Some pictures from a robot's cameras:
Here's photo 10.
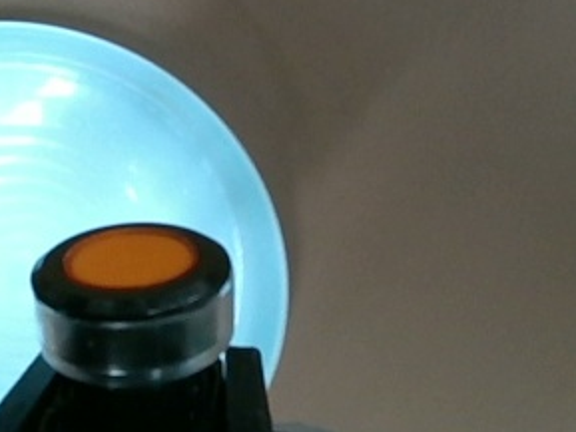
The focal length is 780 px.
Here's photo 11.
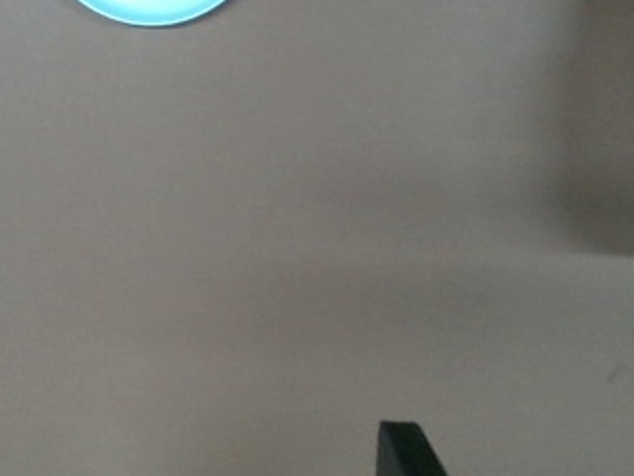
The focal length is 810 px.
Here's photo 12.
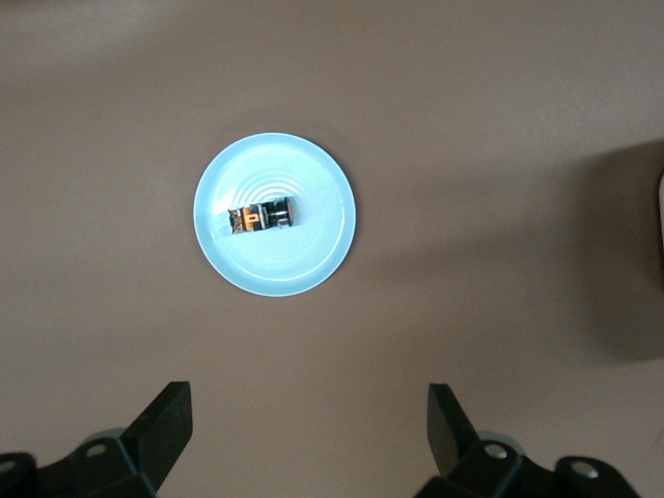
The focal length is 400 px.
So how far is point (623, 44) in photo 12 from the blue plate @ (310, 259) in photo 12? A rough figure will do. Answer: 16 inches.
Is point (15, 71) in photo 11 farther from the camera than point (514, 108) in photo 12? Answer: Yes.
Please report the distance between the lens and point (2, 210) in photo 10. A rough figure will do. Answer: 10 inches.
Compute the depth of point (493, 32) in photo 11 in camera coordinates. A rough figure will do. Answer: 26 inches.
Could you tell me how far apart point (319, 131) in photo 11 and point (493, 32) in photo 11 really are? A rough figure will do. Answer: 6 inches.
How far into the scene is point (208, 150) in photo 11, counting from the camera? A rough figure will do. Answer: 26 inches.
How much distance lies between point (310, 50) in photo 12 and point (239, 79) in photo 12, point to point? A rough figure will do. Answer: 3 inches.
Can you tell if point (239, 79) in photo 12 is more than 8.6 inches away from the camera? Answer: Yes.
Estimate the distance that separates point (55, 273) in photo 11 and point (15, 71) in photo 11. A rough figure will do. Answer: 7 inches.
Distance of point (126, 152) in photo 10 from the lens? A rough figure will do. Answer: 10 inches.
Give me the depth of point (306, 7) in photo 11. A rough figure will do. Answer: 25 inches.
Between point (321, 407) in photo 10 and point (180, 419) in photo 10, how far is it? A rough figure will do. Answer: 7 inches.
